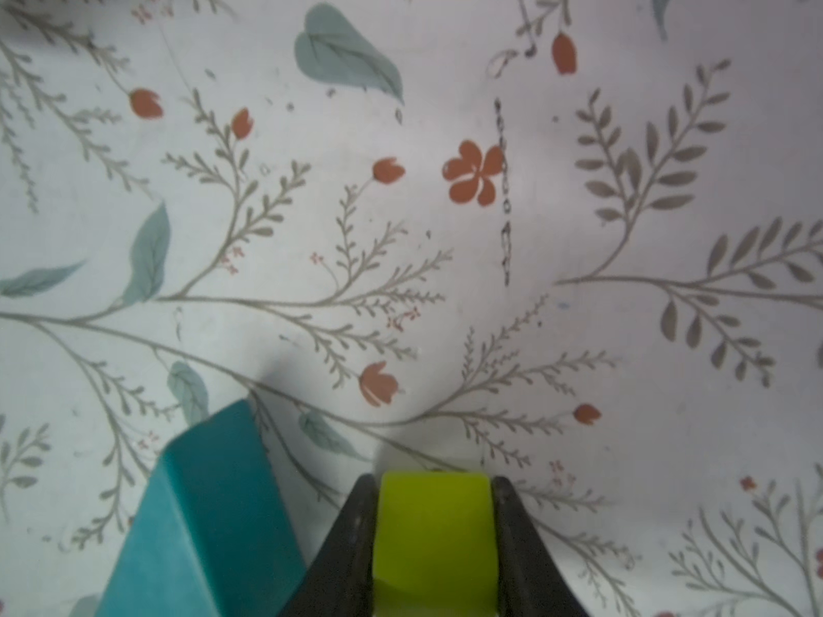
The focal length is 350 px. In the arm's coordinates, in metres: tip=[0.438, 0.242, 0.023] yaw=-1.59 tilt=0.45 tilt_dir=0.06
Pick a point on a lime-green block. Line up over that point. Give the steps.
Lime-green block: at (436, 566)
Where the gripper would land: (436, 499)
Error right in the picture ≈ 0.000 m
Error up in the picture ≈ -0.002 m
Picture right, in the arm's axes = (cos(yaw), sin(yaw)) = (cos(-1.59), sin(-1.59)) = (-0.019, -1.000)
Picture up, in the arm's axes = (-sin(yaw), cos(yaw)) = (1.000, -0.019)
Move = error right × picture right + error up × picture up = 0.000 × (-0.019, -1.000) + (-0.002) × (1.000, -0.019) = (-0.002, 0.000) m
Goal = tip + move = (0.438, 0.242) + (-0.002, 0.000) = (0.436, 0.242) m
Length of the move = √((-0.002)² + 0.000²) = 0.002 m
Already lined up (within 0.02 m)? 0.002 < 0.02, so yes
